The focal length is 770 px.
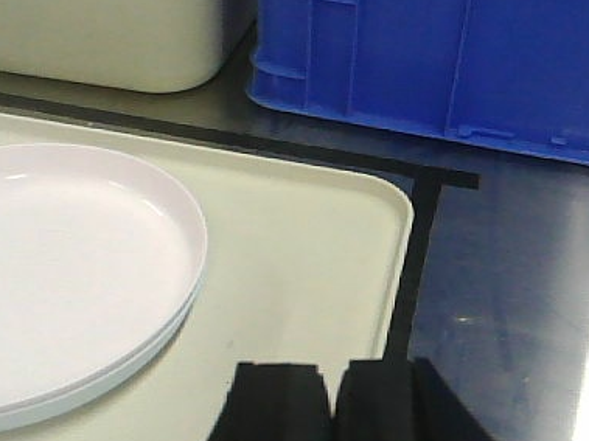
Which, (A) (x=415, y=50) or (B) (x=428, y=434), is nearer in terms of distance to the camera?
(B) (x=428, y=434)

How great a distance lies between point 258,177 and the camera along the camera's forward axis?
1.473 feet

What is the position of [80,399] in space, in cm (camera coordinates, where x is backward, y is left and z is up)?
(-31.3, 8.5, -7.2)

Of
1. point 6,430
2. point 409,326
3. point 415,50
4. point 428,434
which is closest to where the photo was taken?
point 428,434

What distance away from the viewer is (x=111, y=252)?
0.388 m

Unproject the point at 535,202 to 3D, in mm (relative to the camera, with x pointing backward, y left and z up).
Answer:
(-439, -139, 10)

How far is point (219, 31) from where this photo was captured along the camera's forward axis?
0.523 meters

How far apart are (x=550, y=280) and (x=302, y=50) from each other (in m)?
0.211

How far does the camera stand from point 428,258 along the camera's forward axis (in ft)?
1.312

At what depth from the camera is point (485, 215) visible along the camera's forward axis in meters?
0.430

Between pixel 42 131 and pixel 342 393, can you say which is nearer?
pixel 342 393

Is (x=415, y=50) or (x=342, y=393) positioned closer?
(x=342, y=393)

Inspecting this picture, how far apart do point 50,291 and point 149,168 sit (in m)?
0.086

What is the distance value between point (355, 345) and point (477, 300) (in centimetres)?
7.1

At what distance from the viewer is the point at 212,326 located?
1.168 ft

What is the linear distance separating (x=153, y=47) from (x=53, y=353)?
0.240 m

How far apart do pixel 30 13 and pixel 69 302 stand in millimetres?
237

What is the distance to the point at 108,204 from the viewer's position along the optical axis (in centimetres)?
41.7

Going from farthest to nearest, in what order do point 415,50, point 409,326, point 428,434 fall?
point 415,50
point 409,326
point 428,434

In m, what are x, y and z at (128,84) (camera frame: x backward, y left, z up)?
(-0.528, 0.112, 0.092)

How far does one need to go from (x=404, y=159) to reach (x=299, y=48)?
0.318ft

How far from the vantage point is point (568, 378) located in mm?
339

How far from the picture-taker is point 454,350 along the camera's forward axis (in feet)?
1.151
